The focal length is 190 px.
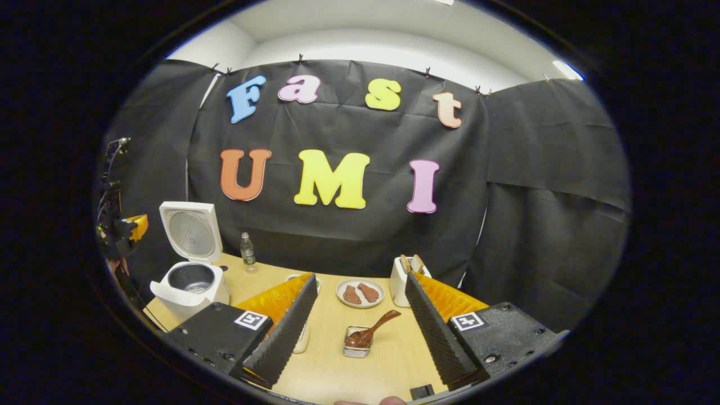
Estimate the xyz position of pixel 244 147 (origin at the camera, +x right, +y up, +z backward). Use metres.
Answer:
(-0.622, 0.354, -0.758)

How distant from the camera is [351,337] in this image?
36.6cm

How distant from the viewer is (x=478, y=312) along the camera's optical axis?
0.06m

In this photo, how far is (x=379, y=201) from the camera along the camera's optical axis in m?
0.90

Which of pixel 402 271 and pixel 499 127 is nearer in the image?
pixel 402 271

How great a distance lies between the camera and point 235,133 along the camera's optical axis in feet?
2.40

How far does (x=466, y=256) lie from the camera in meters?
0.97

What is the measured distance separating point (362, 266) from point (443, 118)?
41.59 inches

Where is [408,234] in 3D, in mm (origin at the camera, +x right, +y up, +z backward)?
(246, -169, -930)

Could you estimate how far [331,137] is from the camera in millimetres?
845

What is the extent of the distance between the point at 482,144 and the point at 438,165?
396mm

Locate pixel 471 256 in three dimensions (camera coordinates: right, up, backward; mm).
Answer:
(704, -362, -978)

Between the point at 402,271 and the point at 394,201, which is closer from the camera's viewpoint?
the point at 402,271

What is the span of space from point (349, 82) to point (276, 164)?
659 mm

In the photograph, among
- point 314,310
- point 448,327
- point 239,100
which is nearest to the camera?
point 448,327

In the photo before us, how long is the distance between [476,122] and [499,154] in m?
0.28

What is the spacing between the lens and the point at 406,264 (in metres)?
0.66

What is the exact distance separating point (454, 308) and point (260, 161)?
38.16 inches

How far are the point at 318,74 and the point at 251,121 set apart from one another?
498 mm

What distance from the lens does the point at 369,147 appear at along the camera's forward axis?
0.88 meters

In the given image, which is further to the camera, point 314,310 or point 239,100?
point 239,100

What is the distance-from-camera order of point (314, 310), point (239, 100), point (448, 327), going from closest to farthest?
point (448, 327) < point (314, 310) < point (239, 100)

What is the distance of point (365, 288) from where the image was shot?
2.360 feet
